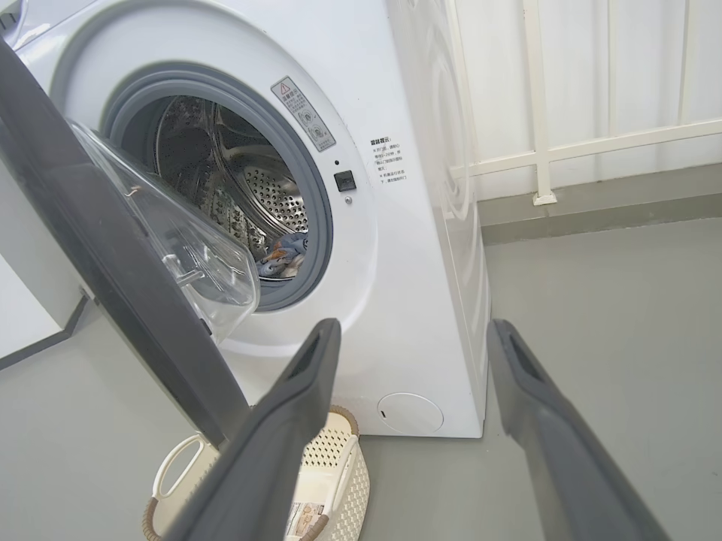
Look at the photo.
In this image, the depth of the white railing at column 675, row 132 is roughly 92.0cm.
Looking through the camera, pixel column 159, row 123 is about 53.4cm away.
The vector from pixel column 41, row 492 to the white railing at column 675, row 132 has a length of 177.2cm.
Of pixel column 52, row 285 and pixel column 450, row 270, the one sitting further away is pixel column 52, row 285.
